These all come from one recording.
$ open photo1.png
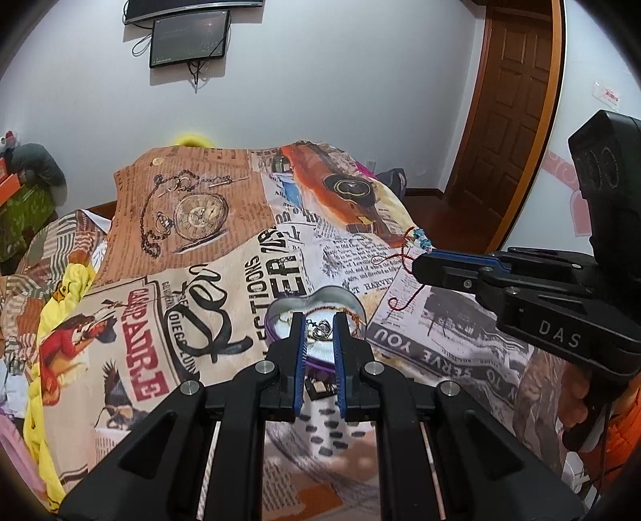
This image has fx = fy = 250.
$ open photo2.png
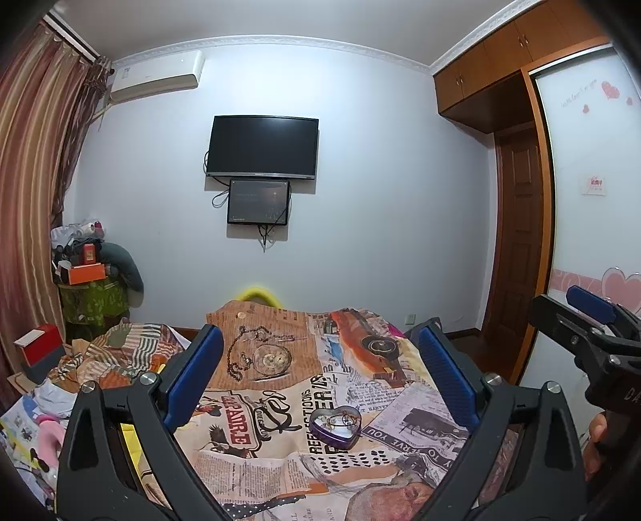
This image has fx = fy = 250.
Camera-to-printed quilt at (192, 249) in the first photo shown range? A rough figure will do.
Close to 0.44 m.

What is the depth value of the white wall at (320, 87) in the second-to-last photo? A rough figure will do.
1.20 m, roughly.

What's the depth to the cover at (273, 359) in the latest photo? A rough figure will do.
The camera is 0.75 m from the cover at (273, 359) in the latest photo.

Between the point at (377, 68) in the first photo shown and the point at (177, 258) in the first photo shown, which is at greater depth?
The farther one is the point at (377, 68) in the first photo shown.

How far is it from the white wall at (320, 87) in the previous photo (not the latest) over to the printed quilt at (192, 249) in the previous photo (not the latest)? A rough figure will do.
Straight line: 1.26 m.

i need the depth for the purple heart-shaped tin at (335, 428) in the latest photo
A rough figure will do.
It's 0.38 m away.

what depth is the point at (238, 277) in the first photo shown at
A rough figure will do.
0.30 m, roughly.

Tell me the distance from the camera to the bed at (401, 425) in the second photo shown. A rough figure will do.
0.40 m or so.

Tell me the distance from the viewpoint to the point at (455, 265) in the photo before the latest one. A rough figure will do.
Estimated at 0.12 m.

